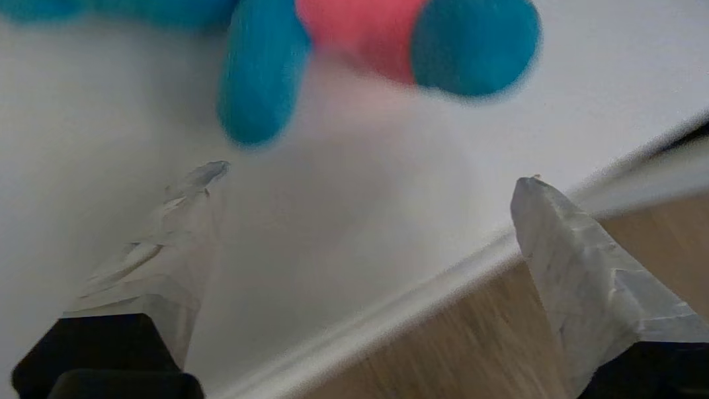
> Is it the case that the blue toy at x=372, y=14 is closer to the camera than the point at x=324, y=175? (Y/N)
Y.
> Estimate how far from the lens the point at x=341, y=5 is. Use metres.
The point at x=341, y=5 sits about 0.136 metres away.
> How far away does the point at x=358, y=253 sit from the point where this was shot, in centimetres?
The depth is 16.5 centimetres.
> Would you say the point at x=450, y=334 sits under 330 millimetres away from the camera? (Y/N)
N.
